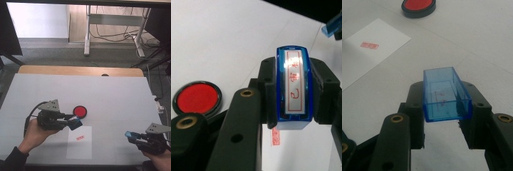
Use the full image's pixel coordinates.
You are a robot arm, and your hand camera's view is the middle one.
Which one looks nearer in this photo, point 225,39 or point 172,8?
point 225,39

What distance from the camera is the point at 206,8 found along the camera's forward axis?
0.433 metres

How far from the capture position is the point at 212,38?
0.360 m

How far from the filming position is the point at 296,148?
0.735 ft

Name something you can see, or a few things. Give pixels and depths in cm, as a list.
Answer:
- blue stamp [293, 88]: 8.2 cm

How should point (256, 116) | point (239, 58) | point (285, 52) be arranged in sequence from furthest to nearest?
point (239, 58), point (285, 52), point (256, 116)

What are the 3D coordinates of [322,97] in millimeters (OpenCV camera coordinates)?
(34, 6, 76)

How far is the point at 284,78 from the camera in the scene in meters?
0.083

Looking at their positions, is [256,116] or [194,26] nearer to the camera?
[256,116]

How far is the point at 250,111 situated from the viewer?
0.066m

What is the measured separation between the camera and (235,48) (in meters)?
0.350

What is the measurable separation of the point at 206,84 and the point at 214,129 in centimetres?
20.5

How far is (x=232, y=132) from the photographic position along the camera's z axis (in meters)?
0.056

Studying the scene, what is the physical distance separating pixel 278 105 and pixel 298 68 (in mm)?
23

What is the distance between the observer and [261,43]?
0.370 metres

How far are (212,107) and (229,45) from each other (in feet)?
0.533

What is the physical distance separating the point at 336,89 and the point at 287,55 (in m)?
0.032

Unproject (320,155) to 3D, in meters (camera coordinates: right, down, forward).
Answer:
(0.096, 0.105, 0.220)
